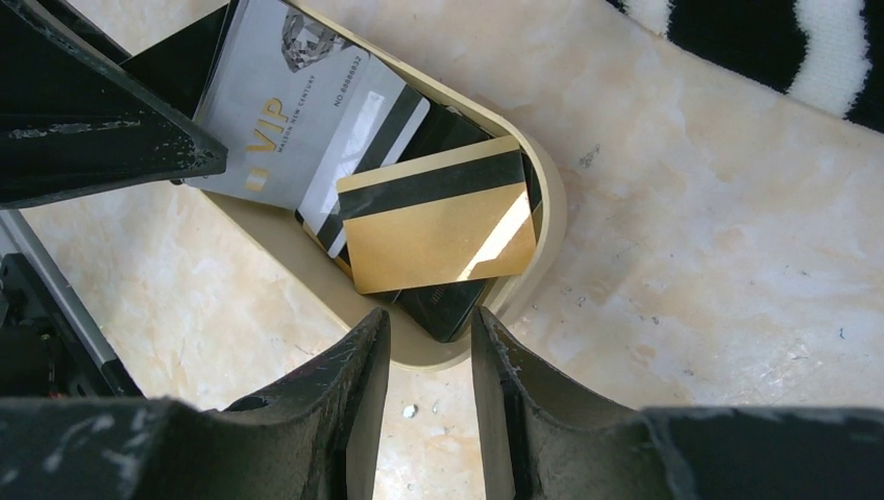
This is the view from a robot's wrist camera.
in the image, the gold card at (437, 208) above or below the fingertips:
above
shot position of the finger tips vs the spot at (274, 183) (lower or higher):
lower
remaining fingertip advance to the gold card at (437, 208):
5 cm
